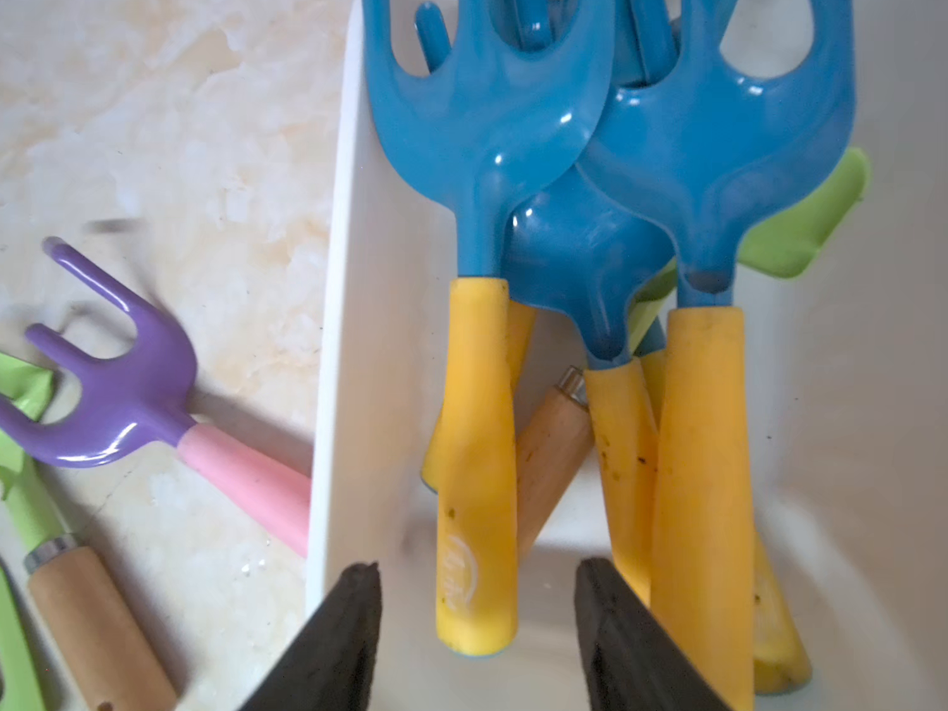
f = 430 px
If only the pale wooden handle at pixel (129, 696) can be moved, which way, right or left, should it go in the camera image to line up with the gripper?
Right
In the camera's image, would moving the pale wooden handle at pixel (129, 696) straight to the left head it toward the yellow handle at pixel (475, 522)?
No
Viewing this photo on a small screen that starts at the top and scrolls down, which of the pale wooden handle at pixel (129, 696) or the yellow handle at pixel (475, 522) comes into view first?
The yellow handle
